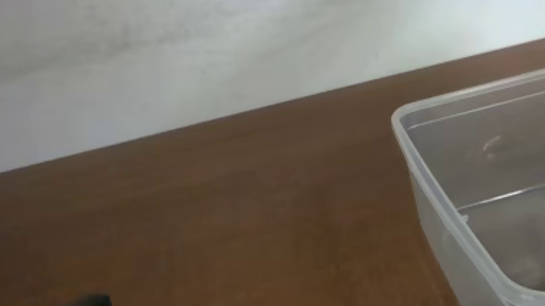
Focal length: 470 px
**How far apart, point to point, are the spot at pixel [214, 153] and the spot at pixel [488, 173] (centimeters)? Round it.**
I'd say 31 cm.

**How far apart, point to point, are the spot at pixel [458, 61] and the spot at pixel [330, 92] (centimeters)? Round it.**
I'd say 18 cm.

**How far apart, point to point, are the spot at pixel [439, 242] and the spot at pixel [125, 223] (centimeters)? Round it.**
I'd say 31 cm.

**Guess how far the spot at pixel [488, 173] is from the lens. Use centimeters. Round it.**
That's 34 cm.

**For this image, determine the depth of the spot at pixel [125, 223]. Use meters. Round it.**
Roughly 0.48 m.

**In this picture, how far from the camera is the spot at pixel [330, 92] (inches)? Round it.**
Its depth is about 24 in.

